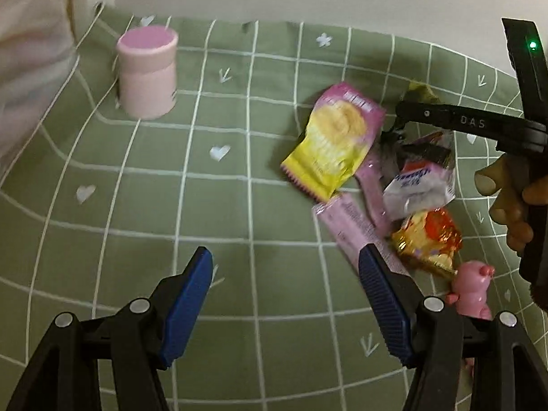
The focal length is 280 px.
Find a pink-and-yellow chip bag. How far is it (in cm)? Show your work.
Pixel: (333, 139)
Endpoints: (305, 127), (363, 160)
Span in the image = sqrt((363 - 305)^2 + (160 - 127)^2) = 67 px
Physical span ≈ 5.7 cm
Depth = focal length * physical span / span in the image = 280 * 5.7 / 67 = 23.8 cm
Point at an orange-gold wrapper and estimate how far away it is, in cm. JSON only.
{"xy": [428, 241], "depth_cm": 19.4}
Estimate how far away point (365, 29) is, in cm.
25.5
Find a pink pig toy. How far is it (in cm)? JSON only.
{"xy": [470, 288], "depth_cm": 17.2}
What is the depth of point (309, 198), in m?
0.212
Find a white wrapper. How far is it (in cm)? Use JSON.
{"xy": [419, 185], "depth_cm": 19.5}
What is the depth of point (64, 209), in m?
0.146
